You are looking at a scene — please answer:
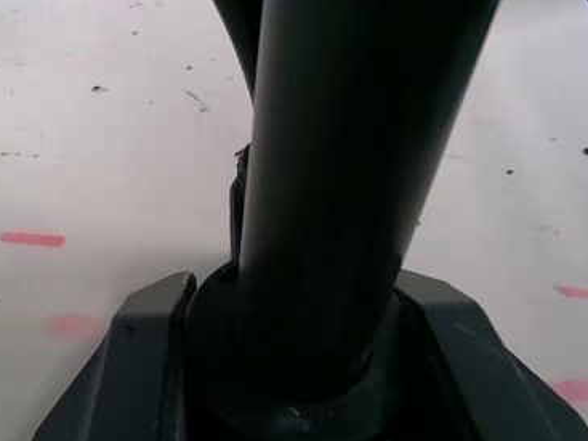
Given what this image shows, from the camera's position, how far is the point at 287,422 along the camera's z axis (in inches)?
2.77

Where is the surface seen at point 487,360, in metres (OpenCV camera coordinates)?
(0.020, 0.015, 0.070)

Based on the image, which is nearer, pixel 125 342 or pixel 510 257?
pixel 125 342

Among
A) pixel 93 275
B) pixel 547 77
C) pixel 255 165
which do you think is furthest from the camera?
pixel 547 77

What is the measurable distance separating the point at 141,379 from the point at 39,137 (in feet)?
0.26

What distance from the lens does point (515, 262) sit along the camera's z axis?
0.13 m

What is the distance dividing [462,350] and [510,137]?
9.3cm

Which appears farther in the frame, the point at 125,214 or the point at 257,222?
the point at 125,214

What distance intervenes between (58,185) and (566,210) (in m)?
0.10

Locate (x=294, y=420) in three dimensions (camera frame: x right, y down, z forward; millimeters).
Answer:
(0, 22, 70)

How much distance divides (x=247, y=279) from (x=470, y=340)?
0.03 meters

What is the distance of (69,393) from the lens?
6.5 cm

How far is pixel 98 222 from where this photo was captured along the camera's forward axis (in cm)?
11.5

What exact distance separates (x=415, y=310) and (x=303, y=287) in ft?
0.07

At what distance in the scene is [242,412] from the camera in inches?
2.78

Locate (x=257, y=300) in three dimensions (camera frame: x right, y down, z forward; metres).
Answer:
(-0.004, 0.008, 0.066)

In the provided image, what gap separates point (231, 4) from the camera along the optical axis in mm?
69

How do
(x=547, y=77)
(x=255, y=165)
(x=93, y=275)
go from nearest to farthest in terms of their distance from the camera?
(x=255, y=165) → (x=93, y=275) → (x=547, y=77)

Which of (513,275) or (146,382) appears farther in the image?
(513,275)

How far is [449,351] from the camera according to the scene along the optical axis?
0.231 feet

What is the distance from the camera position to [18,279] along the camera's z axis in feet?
0.34

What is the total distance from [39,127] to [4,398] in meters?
0.06

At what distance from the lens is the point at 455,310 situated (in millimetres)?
77
